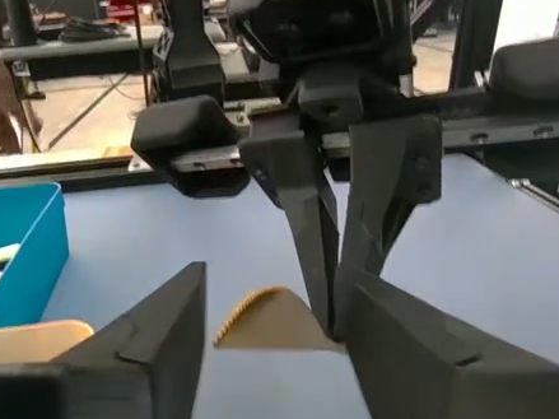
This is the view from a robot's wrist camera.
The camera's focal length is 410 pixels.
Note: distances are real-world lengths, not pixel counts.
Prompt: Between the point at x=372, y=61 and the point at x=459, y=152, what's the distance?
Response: It comes to 435 millimetres.

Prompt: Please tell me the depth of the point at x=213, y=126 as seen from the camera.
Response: Roughly 188 millimetres from the viewpoint.

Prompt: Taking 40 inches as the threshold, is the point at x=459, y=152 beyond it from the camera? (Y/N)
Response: N

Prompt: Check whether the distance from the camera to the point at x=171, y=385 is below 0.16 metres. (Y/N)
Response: Y

